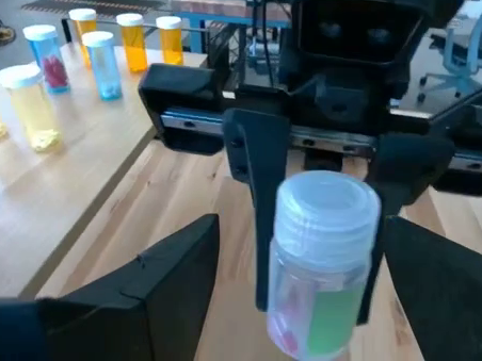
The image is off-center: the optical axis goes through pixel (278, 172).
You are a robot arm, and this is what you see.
<question>Tell me the coordinates of the blue bottle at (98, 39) in the camera's frame of reference, where the axes are x forward, y left, z up, in mm.</question>
<answer>315, 164, 122</answer>
